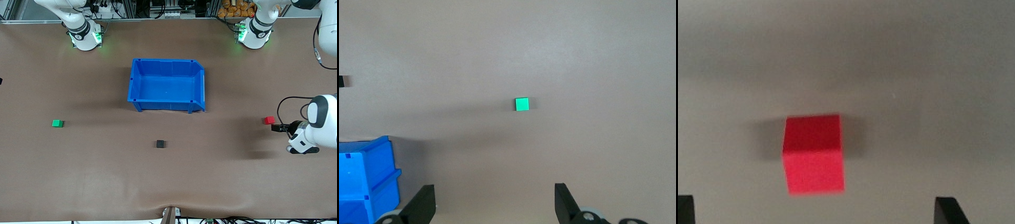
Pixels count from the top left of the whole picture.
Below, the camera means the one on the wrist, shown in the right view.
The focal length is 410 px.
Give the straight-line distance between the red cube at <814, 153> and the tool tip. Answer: 66 mm from the fingertips.
